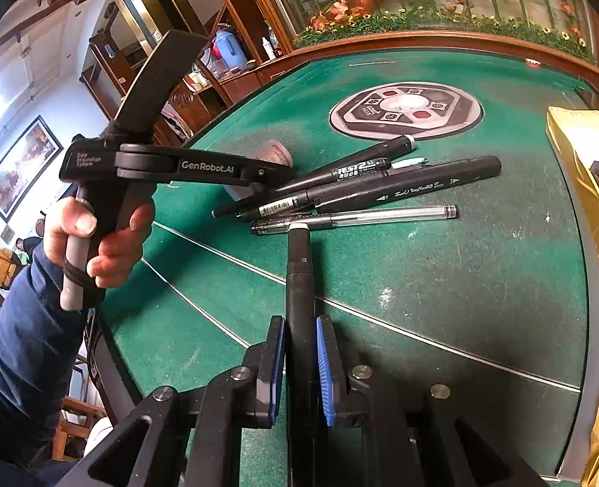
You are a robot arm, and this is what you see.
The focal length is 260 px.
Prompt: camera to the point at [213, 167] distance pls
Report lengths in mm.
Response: Approx. 140 millimeters

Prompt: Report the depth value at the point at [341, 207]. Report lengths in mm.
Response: Approx. 172 millimeters

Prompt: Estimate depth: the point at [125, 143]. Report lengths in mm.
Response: Approx. 108 millimeters

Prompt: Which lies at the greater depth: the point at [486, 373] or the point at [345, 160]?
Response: The point at [345, 160]

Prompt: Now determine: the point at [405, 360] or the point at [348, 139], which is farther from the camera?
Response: The point at [348, 139]

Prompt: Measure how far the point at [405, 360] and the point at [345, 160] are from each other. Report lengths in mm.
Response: Approx. 150 millimeters

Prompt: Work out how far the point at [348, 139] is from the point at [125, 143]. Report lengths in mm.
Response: Approx. 206 millimeters

